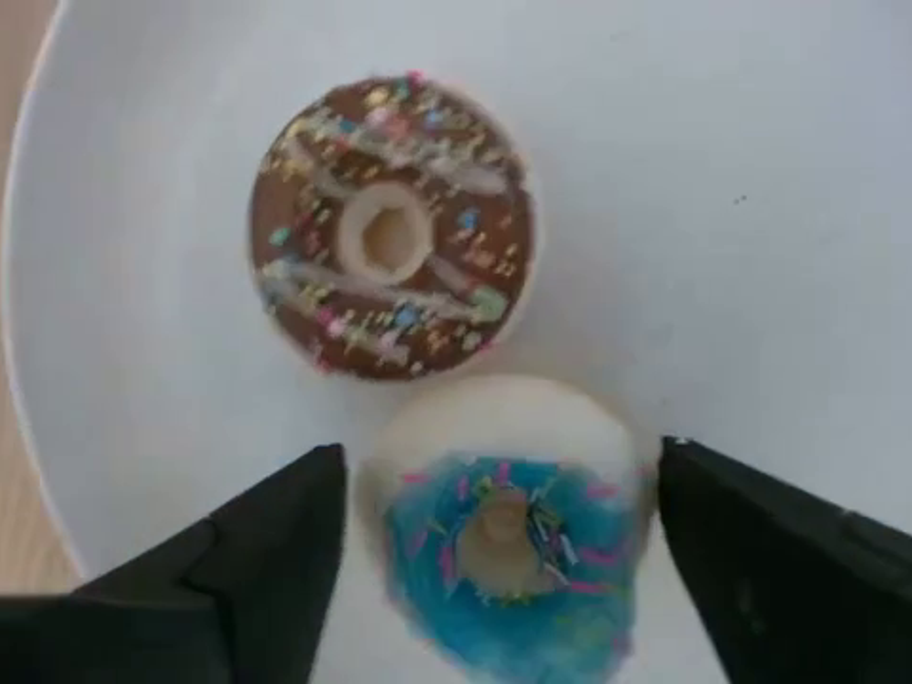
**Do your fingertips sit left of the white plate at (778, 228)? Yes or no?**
Yes

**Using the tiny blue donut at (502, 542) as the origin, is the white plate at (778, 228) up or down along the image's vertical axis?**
Up

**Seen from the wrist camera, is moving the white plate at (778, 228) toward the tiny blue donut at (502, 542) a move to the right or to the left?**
Left

